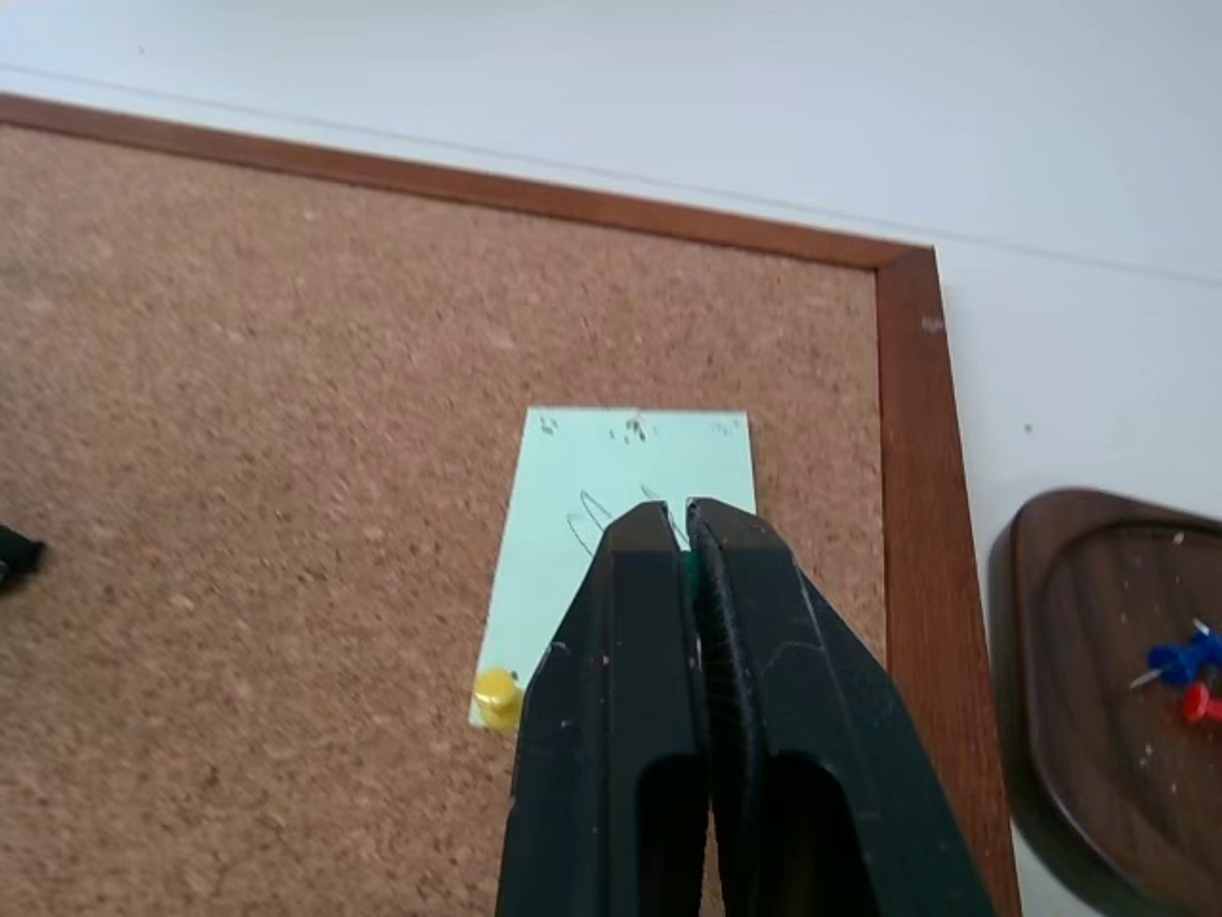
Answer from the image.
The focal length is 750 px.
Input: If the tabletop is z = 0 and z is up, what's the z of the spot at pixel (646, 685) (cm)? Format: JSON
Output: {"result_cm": 7.7}
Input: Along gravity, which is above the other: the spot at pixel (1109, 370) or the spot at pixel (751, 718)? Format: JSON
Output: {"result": "spot at pixel (751, 718)"}
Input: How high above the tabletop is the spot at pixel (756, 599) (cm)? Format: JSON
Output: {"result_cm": 7.5}
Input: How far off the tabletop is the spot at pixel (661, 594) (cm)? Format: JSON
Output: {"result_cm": 7.4}
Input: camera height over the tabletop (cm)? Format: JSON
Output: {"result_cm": 13.7}
